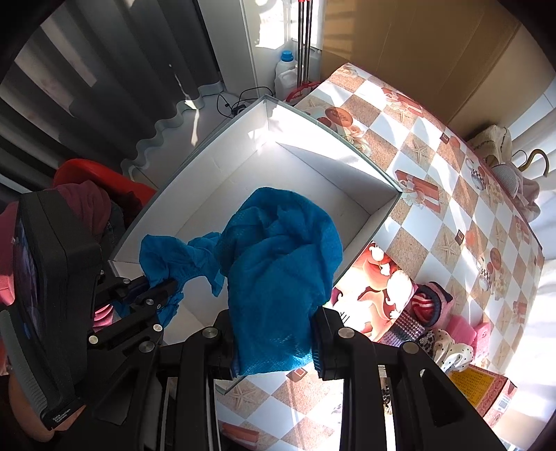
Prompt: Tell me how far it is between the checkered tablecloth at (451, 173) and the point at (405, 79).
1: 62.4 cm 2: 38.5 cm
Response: 2: 38.5 cm

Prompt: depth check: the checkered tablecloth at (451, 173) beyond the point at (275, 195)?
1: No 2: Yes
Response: 2: Yes

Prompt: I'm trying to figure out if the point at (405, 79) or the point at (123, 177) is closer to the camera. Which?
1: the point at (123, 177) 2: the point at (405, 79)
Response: 2: the point at (405, 79)

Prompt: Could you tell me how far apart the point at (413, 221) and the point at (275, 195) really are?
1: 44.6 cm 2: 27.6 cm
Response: 2: 27.6 cm

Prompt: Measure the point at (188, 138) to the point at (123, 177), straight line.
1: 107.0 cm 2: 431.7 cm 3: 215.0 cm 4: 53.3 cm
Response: 4: 53.3 cm

